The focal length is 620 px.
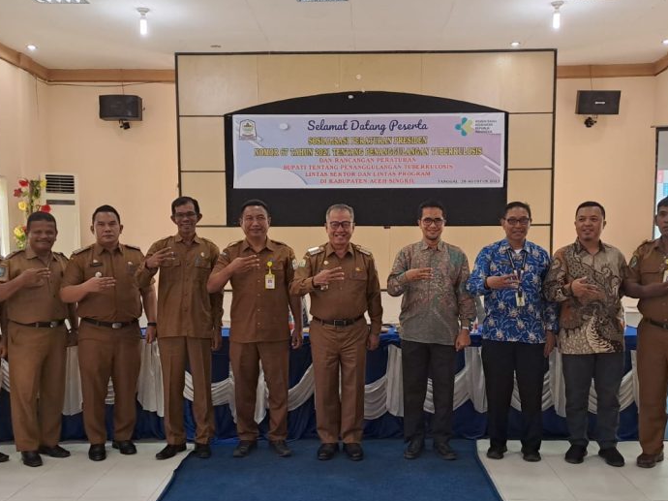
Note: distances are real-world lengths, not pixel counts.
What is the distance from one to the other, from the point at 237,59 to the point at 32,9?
2338mm

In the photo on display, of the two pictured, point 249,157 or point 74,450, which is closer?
point 74,450

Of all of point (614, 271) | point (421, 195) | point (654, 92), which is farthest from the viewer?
point (654, 92)

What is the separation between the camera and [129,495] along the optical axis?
350 centimetres

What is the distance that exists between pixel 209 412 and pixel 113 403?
0.75 meters

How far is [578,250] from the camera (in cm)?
395

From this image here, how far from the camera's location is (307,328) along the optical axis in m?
5.02

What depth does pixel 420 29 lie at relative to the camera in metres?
7.92

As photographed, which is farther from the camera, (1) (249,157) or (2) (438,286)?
(1) (249,157)

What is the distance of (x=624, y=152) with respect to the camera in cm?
969

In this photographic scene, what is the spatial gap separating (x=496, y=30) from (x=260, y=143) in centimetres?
327

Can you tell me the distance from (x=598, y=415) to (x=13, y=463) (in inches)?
152

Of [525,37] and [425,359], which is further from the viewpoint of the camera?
[525,37]

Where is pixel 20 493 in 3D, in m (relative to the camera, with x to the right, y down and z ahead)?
(-1.80, 1.40, 3.58)

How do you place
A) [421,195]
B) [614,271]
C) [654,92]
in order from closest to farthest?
1. [614,271]
2. [421,195]
3. [654,92]

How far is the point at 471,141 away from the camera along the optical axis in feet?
24.3

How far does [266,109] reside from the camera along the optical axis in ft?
25.7

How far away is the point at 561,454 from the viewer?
405 centimetres

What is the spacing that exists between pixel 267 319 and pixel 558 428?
2.24 meters

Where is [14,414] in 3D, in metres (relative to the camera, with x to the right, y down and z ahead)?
(-2.06, 1.06, 4.03)

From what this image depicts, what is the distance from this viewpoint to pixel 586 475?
12.1ft

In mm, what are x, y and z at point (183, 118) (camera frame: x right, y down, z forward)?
(-1873, -1635, 7936)

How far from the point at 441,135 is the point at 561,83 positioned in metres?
3.52
